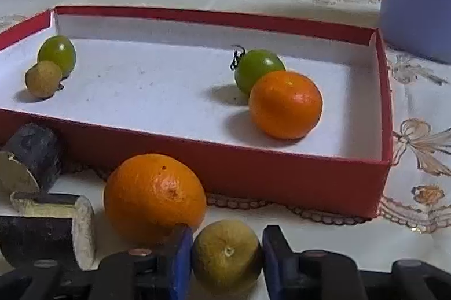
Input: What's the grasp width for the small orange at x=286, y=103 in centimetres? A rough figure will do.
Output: Roughly 4 centimeters.
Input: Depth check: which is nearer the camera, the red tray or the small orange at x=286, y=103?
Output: The small orange.
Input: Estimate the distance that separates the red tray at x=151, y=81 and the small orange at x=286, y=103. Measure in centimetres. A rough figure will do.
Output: Roughly 13 centimeters.
